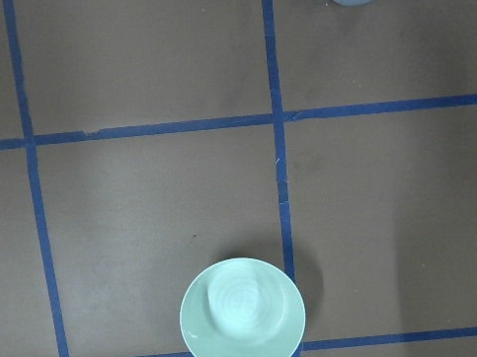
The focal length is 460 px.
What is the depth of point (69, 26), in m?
0.430
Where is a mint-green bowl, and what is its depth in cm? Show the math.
Location: (242, 310)
Edges: (180, 318), (304, 318)
Size in pixels = 304 − 180 = 124 px
Actual size ≈ 12.0 cm
Distance from the camera = focal length × actual size / size in pixels = 460 × 12.0 / 124 = 44.5 cm
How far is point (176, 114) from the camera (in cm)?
44.4
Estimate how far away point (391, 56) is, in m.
0.436
